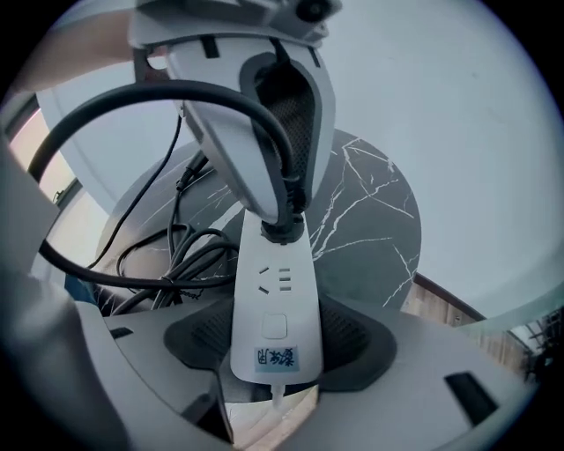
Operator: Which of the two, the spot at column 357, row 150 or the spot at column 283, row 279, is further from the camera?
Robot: the spot at column 357, row 150
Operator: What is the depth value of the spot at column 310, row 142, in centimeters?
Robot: around 6.9cm
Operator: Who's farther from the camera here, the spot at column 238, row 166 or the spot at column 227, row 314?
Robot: the spot at column 227, row 314
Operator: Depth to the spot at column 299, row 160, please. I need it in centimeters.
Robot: around 7.5cm
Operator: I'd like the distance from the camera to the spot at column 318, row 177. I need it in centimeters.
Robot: around 8.1cm
